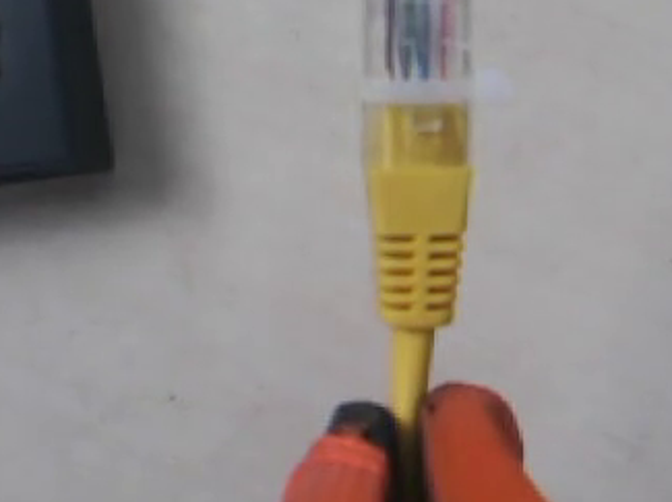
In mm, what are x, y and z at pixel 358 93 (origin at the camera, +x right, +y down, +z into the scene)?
(5, -33, 211)

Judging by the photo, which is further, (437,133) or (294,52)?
(294,52)

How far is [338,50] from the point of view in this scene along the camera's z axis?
0.211 metres

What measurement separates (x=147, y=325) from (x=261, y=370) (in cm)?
2.5

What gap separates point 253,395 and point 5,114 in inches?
2.90

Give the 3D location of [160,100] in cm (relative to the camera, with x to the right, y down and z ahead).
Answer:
(-3.6, -3.1, 21.3)

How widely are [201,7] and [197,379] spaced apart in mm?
77

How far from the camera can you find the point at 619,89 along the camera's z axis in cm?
20.8

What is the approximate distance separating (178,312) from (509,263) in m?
0.069

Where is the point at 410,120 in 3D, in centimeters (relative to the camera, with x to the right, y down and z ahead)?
(0.8, -1.4, 10.7)

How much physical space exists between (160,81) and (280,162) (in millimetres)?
30

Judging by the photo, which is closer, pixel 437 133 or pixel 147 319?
pixel 437 133

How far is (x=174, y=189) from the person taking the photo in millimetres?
213

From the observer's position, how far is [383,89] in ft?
0.352

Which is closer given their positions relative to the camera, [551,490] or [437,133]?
[437,133]

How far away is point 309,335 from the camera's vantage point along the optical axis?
212 mm

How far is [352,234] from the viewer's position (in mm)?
212

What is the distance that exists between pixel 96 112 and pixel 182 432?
0.221ft

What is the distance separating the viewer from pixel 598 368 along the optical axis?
0.209m

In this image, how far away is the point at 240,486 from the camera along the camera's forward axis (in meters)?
0.214

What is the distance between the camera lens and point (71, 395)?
215 mm
